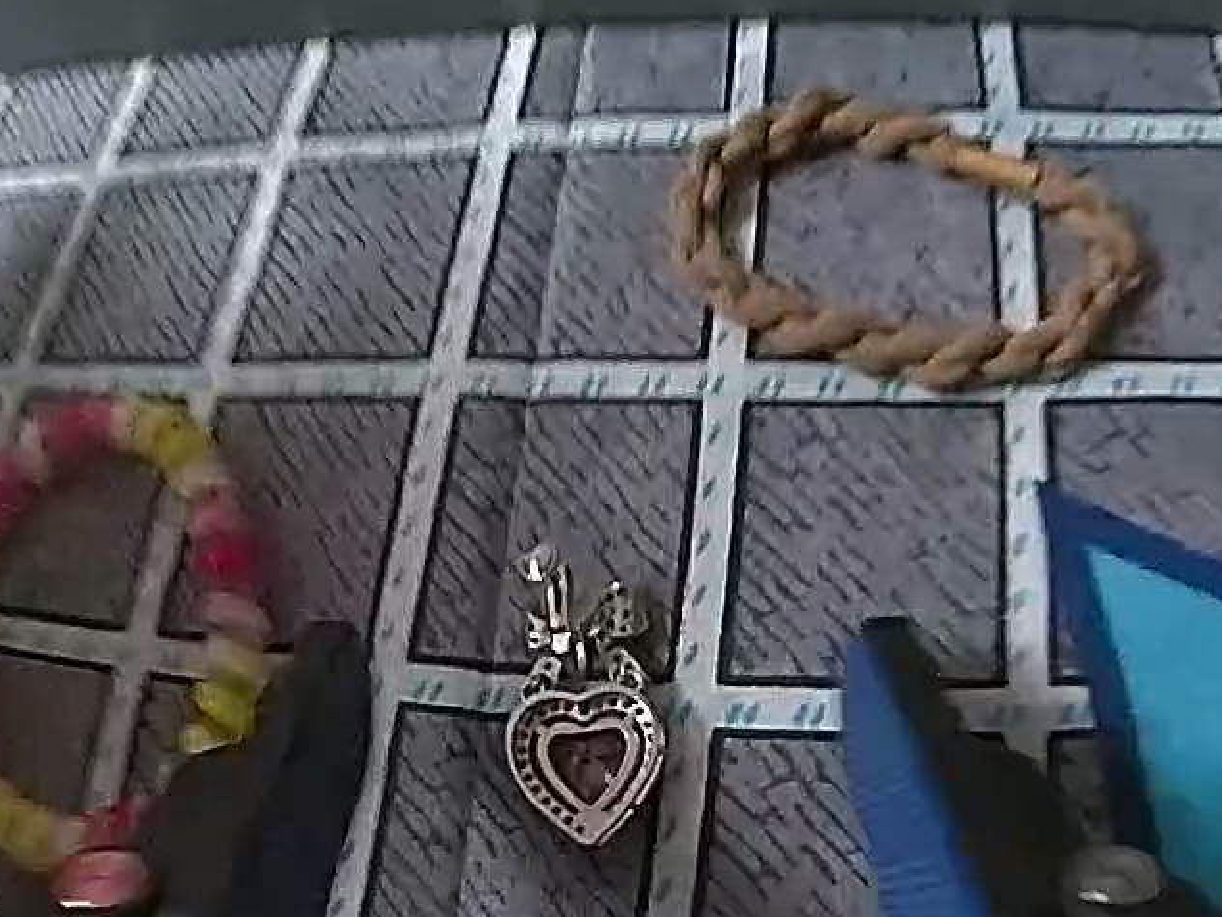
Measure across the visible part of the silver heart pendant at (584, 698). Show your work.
Actual size ≈ 1.6 cm
Edge pixels: (523, 694), (652, 703)
Size in the image = √((652 - 523)² + (703 - 694)²) = 129 px
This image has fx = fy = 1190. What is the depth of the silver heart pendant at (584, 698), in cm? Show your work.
Depth = focal length · actual size / size in the image = 1190 · 1.6 / 129 = 14.8 cm
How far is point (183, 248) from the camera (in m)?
0.190
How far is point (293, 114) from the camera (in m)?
0.200
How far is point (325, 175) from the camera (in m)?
0.191
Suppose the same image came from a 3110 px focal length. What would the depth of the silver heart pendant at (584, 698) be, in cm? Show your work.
Depth = focal length · actual size / size in the image = 3110 · 1.6 / 129 = 38.6 cm
